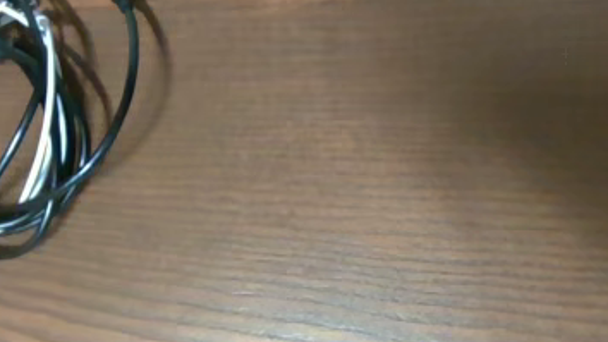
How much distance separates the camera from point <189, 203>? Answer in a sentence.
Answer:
Relative to the camera, point <189, 203> sits at a depth of 271 mm.
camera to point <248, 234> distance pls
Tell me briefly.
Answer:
The camera's distance to point <248, 234> comes out to 261 mm.
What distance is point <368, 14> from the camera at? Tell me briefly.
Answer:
In camera coordinates, point <368, 14> has a depth of 262 mm.
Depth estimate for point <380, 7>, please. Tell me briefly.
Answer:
Point <380, 7> is at a depth of 261 mm.
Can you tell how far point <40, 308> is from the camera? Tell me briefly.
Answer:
Point <40, 308> sits 284 mm from the camera.
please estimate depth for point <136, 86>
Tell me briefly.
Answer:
The range from the camera to point <136, 86> is 288 mm.
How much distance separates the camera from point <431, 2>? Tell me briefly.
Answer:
Point <431, 2> lies at roughly 255 mm from the camera.
